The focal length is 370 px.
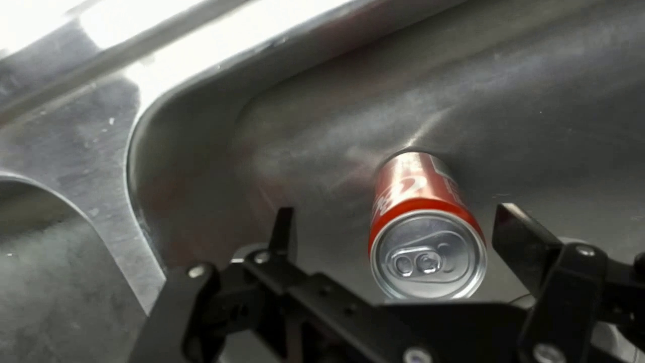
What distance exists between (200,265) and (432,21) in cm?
20.5

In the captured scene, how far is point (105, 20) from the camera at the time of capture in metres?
0.14

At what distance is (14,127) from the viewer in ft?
0.54

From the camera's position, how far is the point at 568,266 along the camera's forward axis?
10.0 centimetres

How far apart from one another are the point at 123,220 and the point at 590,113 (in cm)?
28.0

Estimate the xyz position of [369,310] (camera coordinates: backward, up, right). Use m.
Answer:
(-0.084, -0.030, 0.010)

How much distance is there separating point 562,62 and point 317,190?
183 millimetres

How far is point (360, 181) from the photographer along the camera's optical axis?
10.88 inches

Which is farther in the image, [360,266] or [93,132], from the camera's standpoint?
[360,266]

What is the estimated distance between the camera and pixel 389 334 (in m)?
0.08

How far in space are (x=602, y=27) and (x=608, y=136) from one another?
69 mm

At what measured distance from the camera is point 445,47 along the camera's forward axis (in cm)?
23.8

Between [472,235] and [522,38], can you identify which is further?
[522,38]

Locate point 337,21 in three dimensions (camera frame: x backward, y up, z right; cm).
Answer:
(-13.6, 5.8, 0.4)

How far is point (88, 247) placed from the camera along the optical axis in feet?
1.11

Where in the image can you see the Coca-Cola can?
(425,230)

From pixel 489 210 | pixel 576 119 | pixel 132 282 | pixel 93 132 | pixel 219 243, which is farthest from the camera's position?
pixel 489 210

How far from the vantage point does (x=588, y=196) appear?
25.4cm
